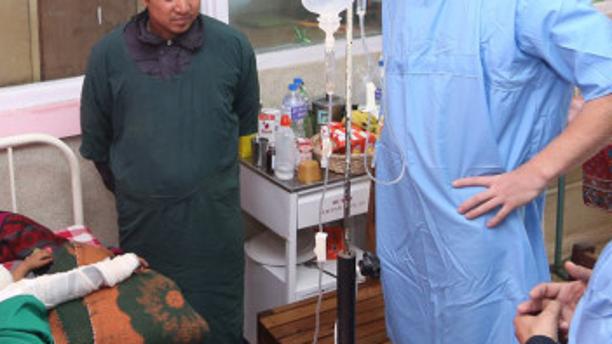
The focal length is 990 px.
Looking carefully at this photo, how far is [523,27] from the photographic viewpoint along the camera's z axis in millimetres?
2132

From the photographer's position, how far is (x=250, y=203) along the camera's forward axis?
3360 mm

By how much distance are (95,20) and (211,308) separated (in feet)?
3.46

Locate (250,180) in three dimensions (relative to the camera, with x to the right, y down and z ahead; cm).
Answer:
(-18, 3, 332)

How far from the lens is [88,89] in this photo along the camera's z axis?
2889 mm

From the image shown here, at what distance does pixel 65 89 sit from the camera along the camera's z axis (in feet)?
10.7

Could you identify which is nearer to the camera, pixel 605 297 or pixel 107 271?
pixel 605 297

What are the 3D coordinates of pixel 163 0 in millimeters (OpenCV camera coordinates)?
(-389, -468, 2764)

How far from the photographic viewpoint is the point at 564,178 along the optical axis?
417 cm

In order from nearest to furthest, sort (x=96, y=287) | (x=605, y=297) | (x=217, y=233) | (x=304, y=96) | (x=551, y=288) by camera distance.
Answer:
1. (x=605, y=297)
2. (x=551, y=288)
3. (x=96, y=287)
4. (x=217, y=233)
5. (x=304, y=96)

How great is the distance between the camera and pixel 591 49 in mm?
2074

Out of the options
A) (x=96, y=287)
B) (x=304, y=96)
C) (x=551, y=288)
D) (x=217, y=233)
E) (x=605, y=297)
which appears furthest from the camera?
(x=304, y=96)

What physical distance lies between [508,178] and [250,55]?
1124 mm

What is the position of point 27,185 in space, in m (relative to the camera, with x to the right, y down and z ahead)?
(-0.88, 0.04, 3.20)

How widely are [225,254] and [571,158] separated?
1213mm

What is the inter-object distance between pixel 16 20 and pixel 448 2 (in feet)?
5.18

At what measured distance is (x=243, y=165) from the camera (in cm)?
335

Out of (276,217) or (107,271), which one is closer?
(107,271)

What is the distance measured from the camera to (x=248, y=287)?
3503mm

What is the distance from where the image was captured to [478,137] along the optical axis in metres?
2.19

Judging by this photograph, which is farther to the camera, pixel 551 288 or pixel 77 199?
pixel 77 199

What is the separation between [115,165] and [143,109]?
203mm

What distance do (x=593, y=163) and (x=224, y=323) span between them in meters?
1.64
